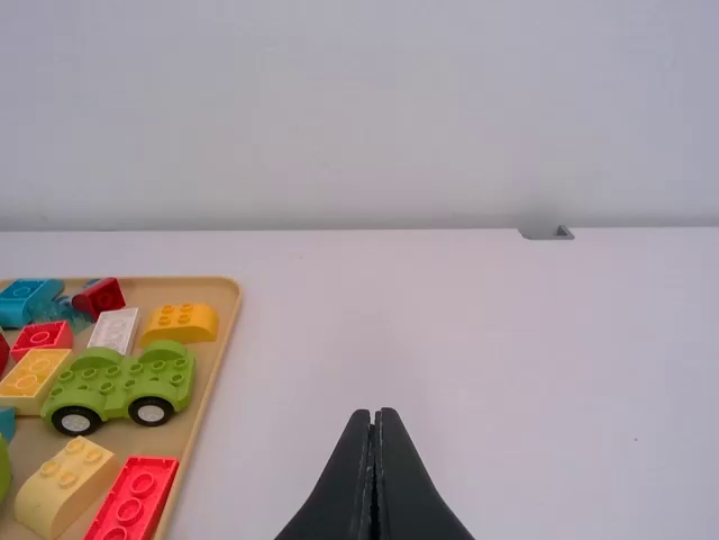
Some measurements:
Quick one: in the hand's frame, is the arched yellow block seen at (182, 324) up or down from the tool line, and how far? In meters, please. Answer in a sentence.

The TCP, moving up or down in the end effector's frame to center on the arched yellow block seen at (182, 324), needs to go 0.131 metres down.

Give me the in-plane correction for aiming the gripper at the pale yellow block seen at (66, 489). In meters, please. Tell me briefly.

0.174 metres to the left and 0.148 metres down.

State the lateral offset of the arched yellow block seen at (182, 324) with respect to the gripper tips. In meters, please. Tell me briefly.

Probably 0.160 metres to the left.

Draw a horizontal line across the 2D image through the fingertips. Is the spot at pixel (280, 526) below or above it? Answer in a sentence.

The spot at pixel (280, 526) appears below the fingertips in the 2D image.

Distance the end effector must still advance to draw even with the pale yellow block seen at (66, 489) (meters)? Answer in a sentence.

The pale yellow block seen at (66, 489) is 0.100 metres ahead.

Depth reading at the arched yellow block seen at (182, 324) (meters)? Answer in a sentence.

The depth is 0.374 metres.

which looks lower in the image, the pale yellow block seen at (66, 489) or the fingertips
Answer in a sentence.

The pale yellow block seen at (66, 489) is lower in the image.

